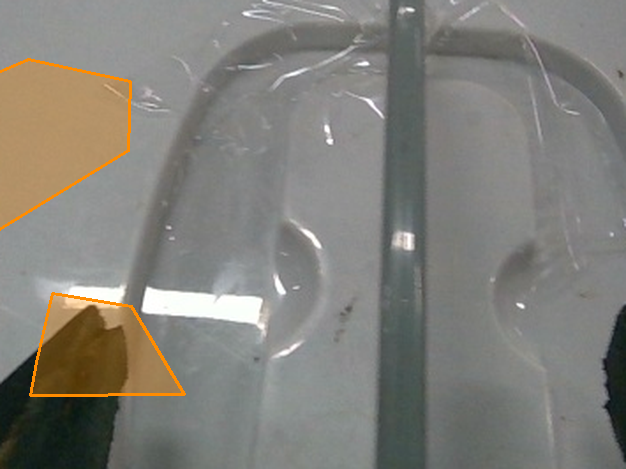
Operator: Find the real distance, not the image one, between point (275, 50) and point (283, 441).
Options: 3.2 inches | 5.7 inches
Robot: 3.2 inches
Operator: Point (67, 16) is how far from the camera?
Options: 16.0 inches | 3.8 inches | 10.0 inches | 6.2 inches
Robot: 6.2 inches
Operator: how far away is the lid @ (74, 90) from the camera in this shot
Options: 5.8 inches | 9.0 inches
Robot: 5.8 inches
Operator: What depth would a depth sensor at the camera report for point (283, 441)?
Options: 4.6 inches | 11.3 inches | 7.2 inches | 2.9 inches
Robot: 4.6 inches
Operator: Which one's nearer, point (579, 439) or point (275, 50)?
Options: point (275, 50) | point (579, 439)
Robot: point (579, 439)
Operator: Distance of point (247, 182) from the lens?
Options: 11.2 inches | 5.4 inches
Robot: 5.4 inches
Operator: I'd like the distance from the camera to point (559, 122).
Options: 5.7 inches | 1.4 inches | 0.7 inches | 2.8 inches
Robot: 5.7 inches
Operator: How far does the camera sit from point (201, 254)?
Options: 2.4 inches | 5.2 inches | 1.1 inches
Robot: 5.2 inches
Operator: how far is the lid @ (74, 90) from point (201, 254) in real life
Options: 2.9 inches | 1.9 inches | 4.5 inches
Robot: 1.9 inches
